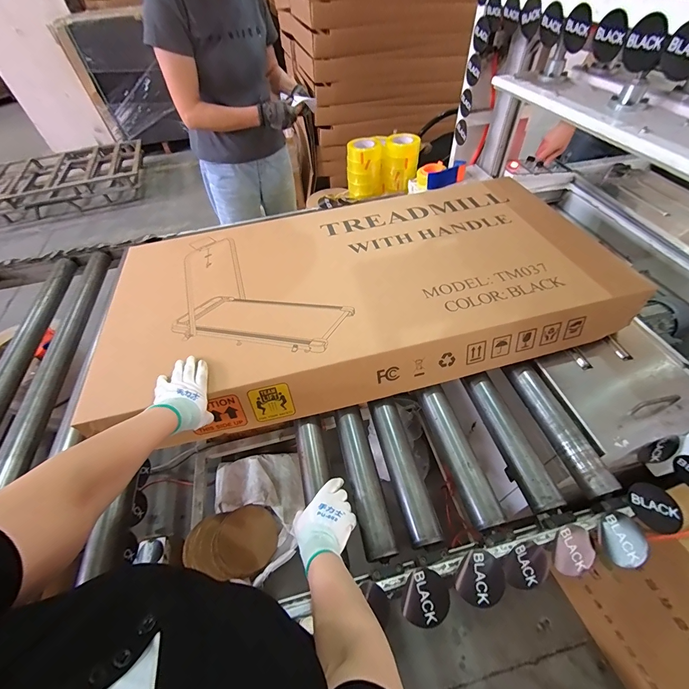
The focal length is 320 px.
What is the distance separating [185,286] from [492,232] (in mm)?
798

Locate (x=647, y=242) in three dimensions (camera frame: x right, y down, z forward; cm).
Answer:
(96.0, -32.2, 102.7)

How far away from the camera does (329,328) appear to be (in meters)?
0.675

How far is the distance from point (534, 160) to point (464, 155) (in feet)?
0.873

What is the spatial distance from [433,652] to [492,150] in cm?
166.5

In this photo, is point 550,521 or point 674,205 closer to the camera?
point 550,521

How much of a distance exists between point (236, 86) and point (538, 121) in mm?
1081

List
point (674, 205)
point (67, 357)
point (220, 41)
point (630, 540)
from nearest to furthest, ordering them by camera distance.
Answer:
1. point (630, 540)
2. point (67, 357)
3. point (220, 41)
4. point (674, 205)

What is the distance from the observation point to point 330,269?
0.808 meters

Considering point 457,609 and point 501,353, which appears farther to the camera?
point 457,609

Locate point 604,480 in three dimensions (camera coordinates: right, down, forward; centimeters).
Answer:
(45.2, 23.6, 56.3)

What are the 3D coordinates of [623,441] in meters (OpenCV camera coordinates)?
(0.526, 0.184, 0.612)

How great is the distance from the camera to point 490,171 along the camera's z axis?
1.233 m

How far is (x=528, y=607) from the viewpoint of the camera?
1.010 meters

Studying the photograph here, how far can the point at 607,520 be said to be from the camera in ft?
1.752

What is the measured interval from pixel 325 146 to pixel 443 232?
189.6cm

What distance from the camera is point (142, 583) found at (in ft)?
0.773

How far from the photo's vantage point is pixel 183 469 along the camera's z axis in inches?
53.21

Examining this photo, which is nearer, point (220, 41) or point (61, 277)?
point (220, 41)

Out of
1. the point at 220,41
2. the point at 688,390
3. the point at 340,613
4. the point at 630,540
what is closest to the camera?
the point at 340,613

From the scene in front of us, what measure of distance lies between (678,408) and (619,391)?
0.316 feet

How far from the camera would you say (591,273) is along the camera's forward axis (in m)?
0.722

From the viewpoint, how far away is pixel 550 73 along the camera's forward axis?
82.2cm
